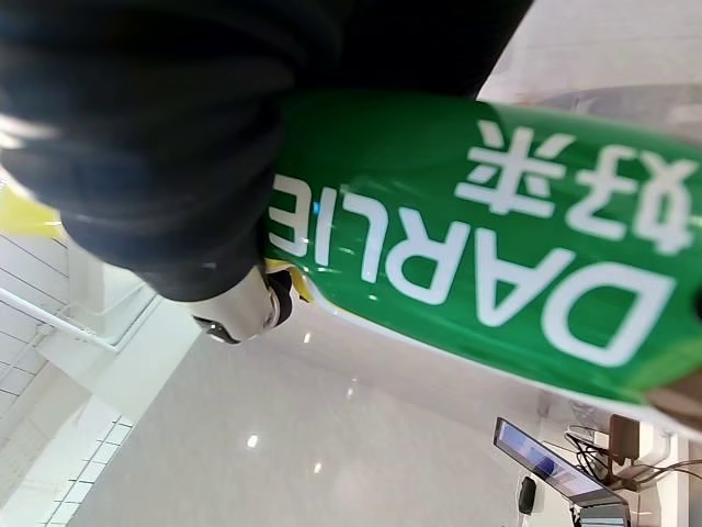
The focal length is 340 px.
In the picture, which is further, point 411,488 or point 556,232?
point 411,488

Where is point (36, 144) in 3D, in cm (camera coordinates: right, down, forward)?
(-4.2, -1.9, 4.8)

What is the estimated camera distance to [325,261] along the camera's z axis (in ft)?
0.281

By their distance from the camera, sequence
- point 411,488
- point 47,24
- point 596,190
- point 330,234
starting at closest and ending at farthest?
point 47,24 → point 596,190 → point 330,234 → point 411,488

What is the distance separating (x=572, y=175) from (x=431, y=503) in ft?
4.721

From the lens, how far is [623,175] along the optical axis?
6.1 centimetres

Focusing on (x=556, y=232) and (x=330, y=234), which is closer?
(x=556, y=232)

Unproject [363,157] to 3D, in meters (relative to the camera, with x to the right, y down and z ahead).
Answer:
(0.006, -0.027, 0.077)

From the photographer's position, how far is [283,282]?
0.100 metres

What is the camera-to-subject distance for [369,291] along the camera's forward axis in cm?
8.4

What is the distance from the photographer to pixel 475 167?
68mm

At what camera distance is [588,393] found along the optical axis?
0.211 feet

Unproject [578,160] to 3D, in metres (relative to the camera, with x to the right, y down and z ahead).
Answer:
(0.045, -0.022, 0.064)

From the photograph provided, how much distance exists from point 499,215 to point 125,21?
6.5cm

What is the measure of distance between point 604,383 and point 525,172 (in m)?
0.042

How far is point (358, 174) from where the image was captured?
0.253 ft

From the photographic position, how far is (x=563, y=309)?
6.5cm

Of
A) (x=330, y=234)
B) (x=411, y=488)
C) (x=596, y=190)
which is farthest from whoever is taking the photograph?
(x=411, y=488)

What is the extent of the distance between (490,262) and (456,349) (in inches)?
0.89

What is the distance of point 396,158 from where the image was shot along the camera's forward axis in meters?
0.074

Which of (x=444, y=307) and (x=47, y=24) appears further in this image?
(x=444, y=307)

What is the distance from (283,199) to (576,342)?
0.069 meters

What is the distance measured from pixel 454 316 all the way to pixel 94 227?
7.2cm
